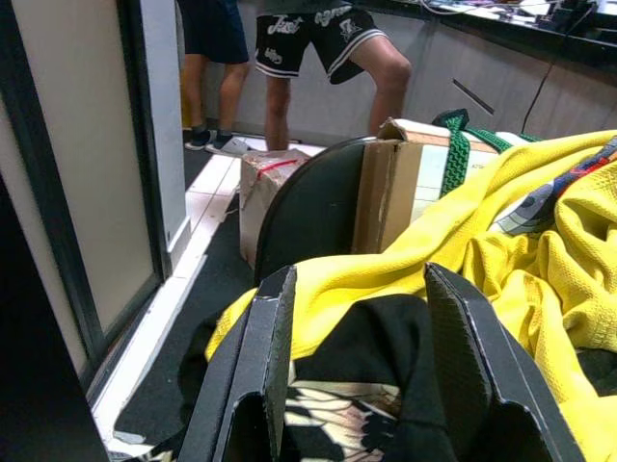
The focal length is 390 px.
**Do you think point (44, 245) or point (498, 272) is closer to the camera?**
point (498, 272)

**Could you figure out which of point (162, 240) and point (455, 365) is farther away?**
point (162, 240)

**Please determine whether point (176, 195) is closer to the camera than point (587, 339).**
no

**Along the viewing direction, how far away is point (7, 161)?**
roughly 57.9 cm

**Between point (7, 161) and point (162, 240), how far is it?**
roughly 51.5 cm

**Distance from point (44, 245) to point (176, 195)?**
roughly 48.9 cm

